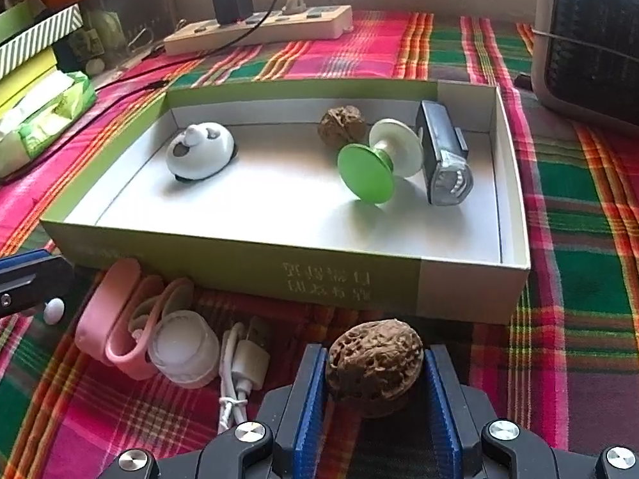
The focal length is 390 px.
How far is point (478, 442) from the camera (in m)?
0.074
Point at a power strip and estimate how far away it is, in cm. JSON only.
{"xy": [259, 23], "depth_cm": 39.5}
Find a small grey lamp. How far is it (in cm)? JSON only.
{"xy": [442, 151], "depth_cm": 18.2}
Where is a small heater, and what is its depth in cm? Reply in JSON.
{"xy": [614, 39], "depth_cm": 19.5}
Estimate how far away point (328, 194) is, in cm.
20.6
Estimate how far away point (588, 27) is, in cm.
20.0
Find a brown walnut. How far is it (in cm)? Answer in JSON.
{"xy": [374, 367], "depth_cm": 10.5}
